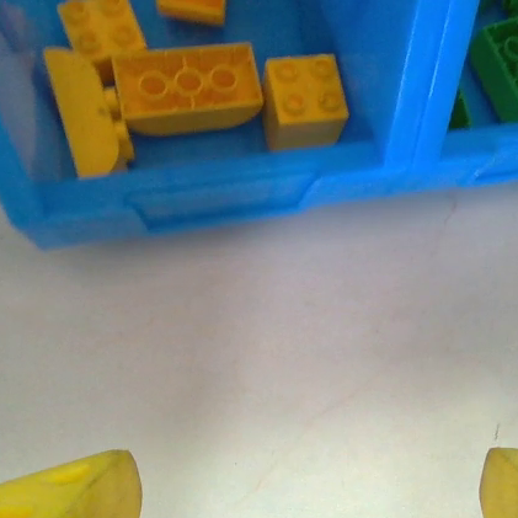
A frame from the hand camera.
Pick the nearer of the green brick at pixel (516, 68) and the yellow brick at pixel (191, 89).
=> The yellow brick
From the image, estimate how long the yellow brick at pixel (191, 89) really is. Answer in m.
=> 0.063 m
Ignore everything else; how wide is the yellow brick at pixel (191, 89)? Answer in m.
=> 0.037 m
